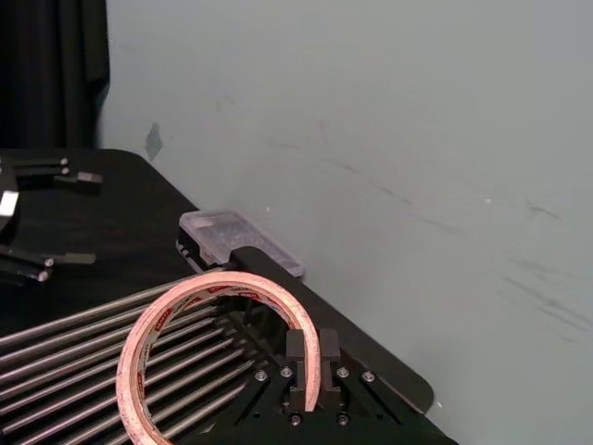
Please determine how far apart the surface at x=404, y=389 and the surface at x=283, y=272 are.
14.7 cm

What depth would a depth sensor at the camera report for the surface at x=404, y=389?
25.9 cm

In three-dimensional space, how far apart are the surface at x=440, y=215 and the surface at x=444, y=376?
15.5 cm

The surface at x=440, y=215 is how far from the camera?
32.3 cm

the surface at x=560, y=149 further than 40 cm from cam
no

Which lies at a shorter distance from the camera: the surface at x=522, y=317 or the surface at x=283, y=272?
the surface at x=522, y=317

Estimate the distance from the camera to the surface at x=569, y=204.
25.6 cm

